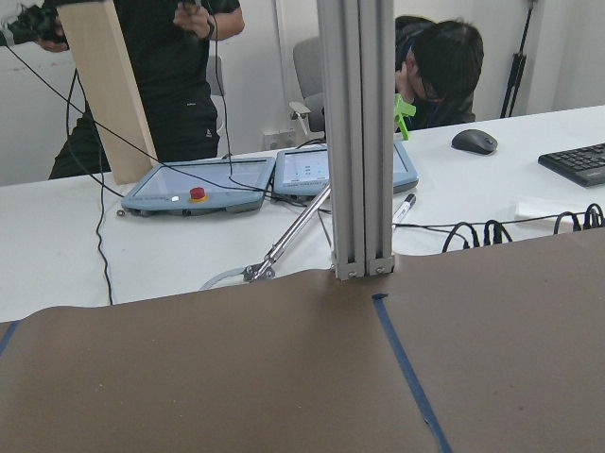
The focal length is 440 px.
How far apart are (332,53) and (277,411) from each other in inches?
12.15

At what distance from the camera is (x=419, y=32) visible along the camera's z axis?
4.329 ft

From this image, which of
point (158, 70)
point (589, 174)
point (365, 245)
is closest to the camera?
point (365, 245)

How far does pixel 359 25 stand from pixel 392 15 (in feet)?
0.093

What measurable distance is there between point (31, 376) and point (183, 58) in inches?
41.96

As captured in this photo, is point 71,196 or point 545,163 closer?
point 545,163

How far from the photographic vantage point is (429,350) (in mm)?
410

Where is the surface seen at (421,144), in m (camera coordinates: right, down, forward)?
(0.297, -0.212, 1.106)

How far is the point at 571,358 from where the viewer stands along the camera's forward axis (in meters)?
0.389

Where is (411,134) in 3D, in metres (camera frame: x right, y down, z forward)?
(0.291, -0.253, 1.177)

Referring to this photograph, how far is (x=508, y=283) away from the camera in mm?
480

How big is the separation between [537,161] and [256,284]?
760 mm

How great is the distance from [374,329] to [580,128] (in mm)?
983

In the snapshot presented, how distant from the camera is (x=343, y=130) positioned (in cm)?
41.3

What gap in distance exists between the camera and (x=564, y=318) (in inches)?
16.92

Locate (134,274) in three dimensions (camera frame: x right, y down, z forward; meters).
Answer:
(-0.282, 0.076, 0.736)

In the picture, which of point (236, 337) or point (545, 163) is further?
point (545, 163)

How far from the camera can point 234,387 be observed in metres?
0.393

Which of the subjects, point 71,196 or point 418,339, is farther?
point 71,196

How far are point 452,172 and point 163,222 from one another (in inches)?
24.44

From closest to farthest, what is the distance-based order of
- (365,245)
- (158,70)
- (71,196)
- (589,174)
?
(365,245), (589,174), (71,196), (158,70)

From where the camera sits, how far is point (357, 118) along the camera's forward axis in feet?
1.333

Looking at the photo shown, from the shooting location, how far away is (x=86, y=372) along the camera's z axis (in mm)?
423
